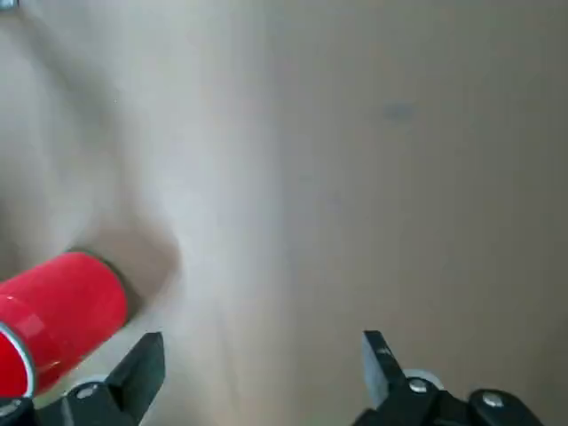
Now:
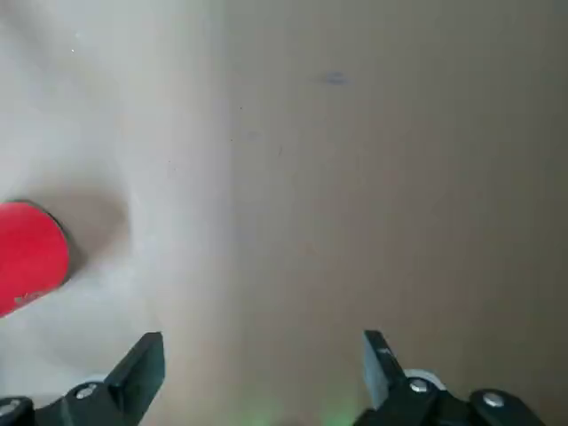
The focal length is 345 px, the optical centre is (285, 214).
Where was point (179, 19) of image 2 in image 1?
[218, 61]
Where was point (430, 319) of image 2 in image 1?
[512, 380]
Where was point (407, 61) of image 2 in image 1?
[486, 88]
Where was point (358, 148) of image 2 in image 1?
[425, 192]
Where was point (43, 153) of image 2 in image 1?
[97, 203]
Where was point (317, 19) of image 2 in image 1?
[373, 47]
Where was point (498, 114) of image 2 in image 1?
out of view
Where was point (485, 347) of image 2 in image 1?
out of view
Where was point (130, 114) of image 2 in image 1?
[175, 163]
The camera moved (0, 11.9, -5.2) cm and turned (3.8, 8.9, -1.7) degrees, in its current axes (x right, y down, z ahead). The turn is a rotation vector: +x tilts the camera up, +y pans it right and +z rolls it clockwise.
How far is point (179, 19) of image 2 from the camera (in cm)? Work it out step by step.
Match in image 1: (218, 61)
Lens distortion: small
Corrected for the turn = (218, 61) rotated by (-3.8, -8.9, 1.7) degrees = (167, 79)
Parallax in y = 79 - 19 = 60 px
Pixels from centre = 79 - 214 = -135 px
Depth = (focal length · move down - pixels from centre · move ahead) / parallax = (345 · 11.9 - (-135) · (-5.2)) / 60 = (4105.5 - 702) / 60 = 3403.5 / 60 = 56.7 cm
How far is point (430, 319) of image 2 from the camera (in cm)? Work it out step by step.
Match in image 1: (512, 380)
Lens distortion: small
Corrected for the turn = (512, 380) rotated by (-3.8, -8.9, 1.7) degrees = (443, 399)
Parallax in y = 399 - 319 = 80 px
Pixels from centre = 399 - 214 = 185 px
Depth = (focal length · move down - pixels from centre · move ahead) / parallax = (345 · 11.9 - 185 · (-5.2)) / 80 = (4105.5 - (-962)) / 80 = 5067.5 / 80 = 63.3 cm
